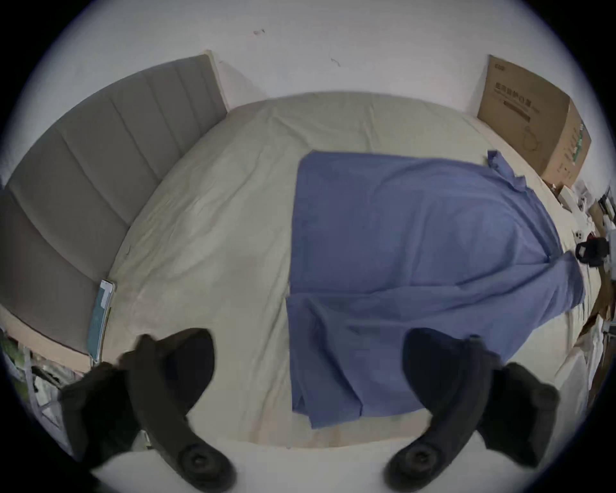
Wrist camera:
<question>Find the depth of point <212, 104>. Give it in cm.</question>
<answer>57.2</answer>
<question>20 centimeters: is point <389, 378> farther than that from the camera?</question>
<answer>no</answer>
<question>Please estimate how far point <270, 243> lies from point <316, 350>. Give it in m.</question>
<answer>0.134</answer>
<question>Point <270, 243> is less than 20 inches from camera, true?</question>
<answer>yes</answer>
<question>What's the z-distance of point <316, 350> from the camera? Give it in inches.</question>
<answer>6.0</answer>
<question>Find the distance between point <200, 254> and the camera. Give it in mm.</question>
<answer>225</answer>
